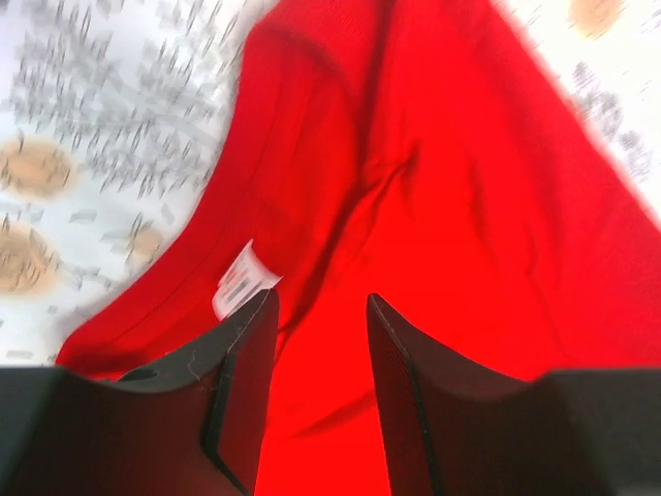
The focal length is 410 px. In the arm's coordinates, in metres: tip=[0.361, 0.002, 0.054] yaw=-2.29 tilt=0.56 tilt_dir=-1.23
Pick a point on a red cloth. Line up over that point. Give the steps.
Red cloth: at (405, 160)
Spot straight below the gripper: (295, 260)
Offset right in the picture ≈ 0.047 m
Offset up in the picture ≈ 0.043 m
Picture right, in the arm's axes = (cos(yaw), sin(yaw)) = (cos(-2.29), sin(-2.29)) = (-0.659, -0.752)
Picture up, in the arm's axes = (-sin(yaw), cos(yaw)) = (0.752, -0.659)
Move = offset right · picture right + offset up · picture up = 0.047 · (-0.659, -0.752) + 0.043 · (0.752, -0.659) = (0.001, -0.064) m
New position = tip + move = (0.361, 0.002) + (0.001, -0.064) = (0.362, -0.062) m
Distance to move = √(0.001² + (-0.064)²) = 0.064 m
Lined up before moving (within 0.02 m)? 0.064 ≥ 0.02, so no
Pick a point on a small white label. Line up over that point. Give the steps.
Small white label: at (246, 276)
Spot straight below the gripper: (295, 260)
Offset right in the picture ≈ -0.023 m
Offset up in the picture ≈ 0.001 m
Picture right, in the arm's axes = (cos(yaw), sin(yaw)) = (cos(-2.29), sin(-2.29)) = (-0.659, -0.752)
Picture up, in the arm's axes = (-sin(yaw), cos(yaw)) = (0.752, -0.659)
Move = offset right · picture right + offset up · picture up = -0.023 · (-0.659, -0.752) + 0.001 · (0.752, -0.659) = (0.016, 0.017) m
New position = tip + move = (0.361, 0.002) + (0.016, 0.017) = (0.377, 0.019) m
Distance to move = √(0.016² + 0.017²) = 0.023 m
Lined up before moving (within 0.02 m)? 0.023 ≥ 0.02, so no
